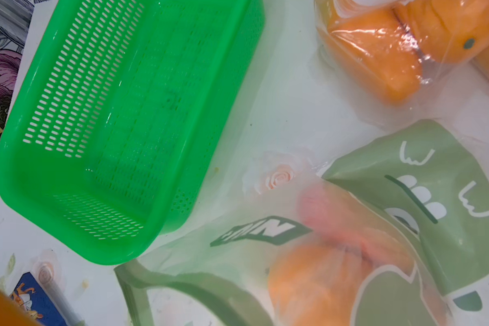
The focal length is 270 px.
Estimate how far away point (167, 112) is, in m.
0.371
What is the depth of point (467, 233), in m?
0.218
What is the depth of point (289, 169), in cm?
31.2
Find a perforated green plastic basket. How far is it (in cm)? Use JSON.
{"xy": [134, 81], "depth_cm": 39.8}
